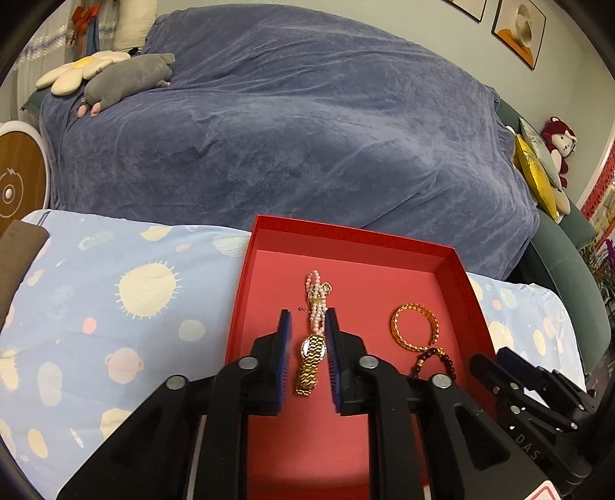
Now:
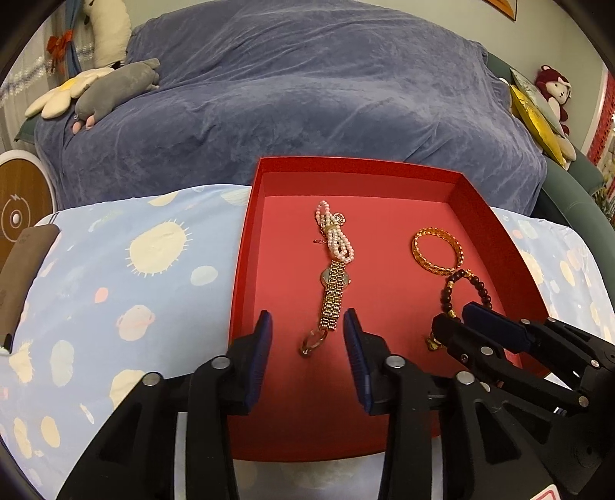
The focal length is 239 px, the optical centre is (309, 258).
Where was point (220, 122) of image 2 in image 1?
[223, 138]
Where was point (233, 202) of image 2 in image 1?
[225, 253]
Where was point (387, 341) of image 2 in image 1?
hidden
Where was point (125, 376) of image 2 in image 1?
[115, 413]
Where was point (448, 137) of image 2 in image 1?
[447, 186]
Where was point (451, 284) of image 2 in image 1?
[421, 362]
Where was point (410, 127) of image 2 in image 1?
[411, 173]
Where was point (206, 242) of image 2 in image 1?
[195, 294]
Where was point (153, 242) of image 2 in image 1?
[143, 283]
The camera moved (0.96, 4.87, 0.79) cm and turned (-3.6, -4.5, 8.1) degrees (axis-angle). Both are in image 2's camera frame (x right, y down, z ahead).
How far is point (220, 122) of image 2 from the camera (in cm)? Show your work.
Match in image 1: (223, 138)
Lens distortion: too large to triangulate
Estimated depth ≈ 54.5 cm
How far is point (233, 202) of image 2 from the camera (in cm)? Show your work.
Match in image 1: (225, 253)
Lens distortion: small
Without the rotation = (225, 253) rotated by (3.6, 4.5, -8.1) degrees = (244, 249)
Shift in y = 249 - 202 = 47 px
Pixels from centre = 249 - 258 = -9 px
Depth = (focal length × move down - pixels from centre × move ahead) / shift = (239 × 4.87 - (-9) × 0.79) / 47 = (1163.93 - (-7.11)) / 47 = 1171.04 / 47 = 24.9 cm
